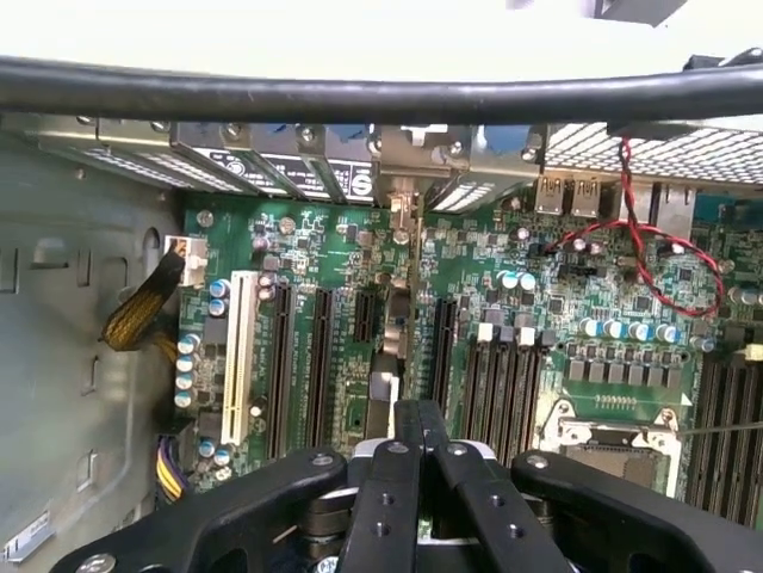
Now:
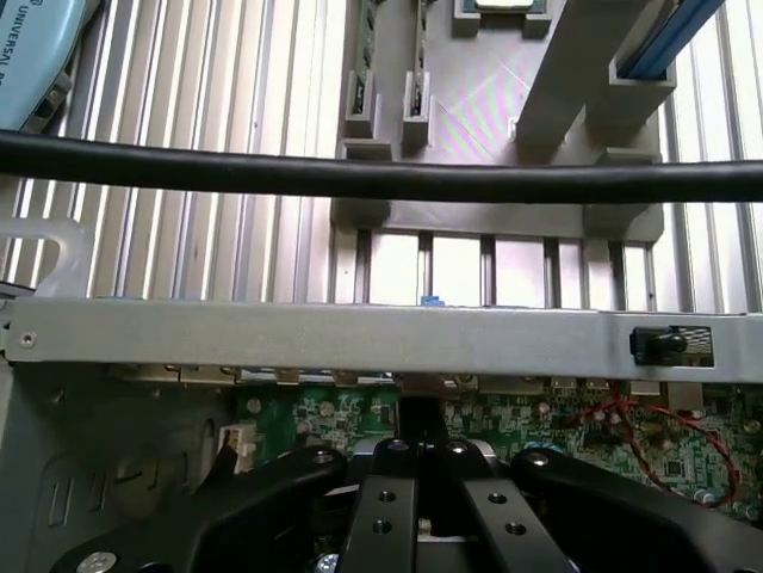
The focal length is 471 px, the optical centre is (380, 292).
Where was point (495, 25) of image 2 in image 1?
out of view
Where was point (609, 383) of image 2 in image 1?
[598, 208]
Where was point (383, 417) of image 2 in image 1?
[349, 236]
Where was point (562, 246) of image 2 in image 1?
hidden
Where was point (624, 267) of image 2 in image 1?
hidden
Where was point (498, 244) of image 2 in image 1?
hidden
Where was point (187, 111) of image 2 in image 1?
out of view
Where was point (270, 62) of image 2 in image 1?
out of view
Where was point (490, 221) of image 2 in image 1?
hidden
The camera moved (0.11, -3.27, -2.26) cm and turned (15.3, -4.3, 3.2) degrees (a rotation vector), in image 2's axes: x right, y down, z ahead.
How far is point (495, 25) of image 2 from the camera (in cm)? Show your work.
Match in image 1: out of view, so can't triangulate
Depth by eye ~ 31.7 cm
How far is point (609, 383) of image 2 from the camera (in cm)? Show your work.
Match in image 1: (598, 208)
Lens distortion: small
Corrected for the turn = (598, 208) rotated by (-15.3, 4.3, -3.2) degrees = (637, 321)
Disparity in y = 321 - 383 = -62 px
Pixels from centre = 321 - 292 = 29 px
Depth = (focal length * move down - pixels from centre * move ahead) / disparity = (471 * (-3.27) - 29 * (-2.26)) / (-62) = (-1540.17 - (-65.54)) / (-62) = -1474.63 / (-62) = 23.8 cm
